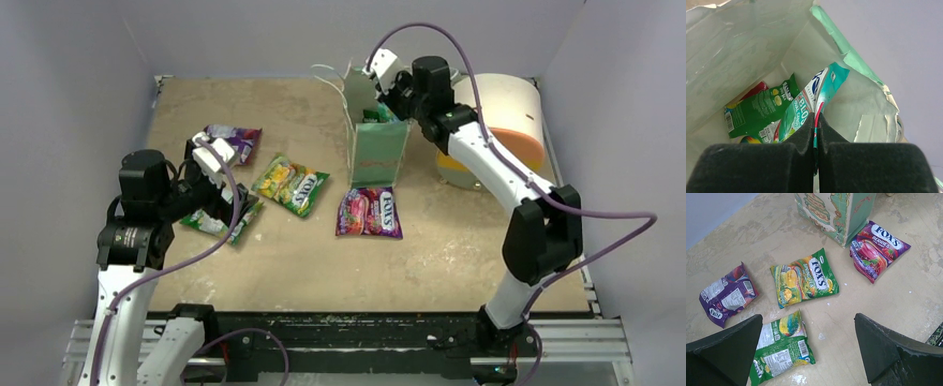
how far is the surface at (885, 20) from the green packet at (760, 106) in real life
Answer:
32.2 centimetres
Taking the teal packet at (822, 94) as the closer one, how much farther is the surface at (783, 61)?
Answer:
17.2 centimetres
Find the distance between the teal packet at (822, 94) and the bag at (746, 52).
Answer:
11.1 centimetres
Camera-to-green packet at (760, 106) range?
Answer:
28.8 centimetres
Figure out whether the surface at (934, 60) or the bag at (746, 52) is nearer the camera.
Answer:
the bag at (746, 52)
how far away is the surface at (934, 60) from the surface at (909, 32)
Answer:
8.4 centimetres
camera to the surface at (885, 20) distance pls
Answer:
34.5 centimetres
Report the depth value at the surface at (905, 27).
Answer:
32.9 centimetres
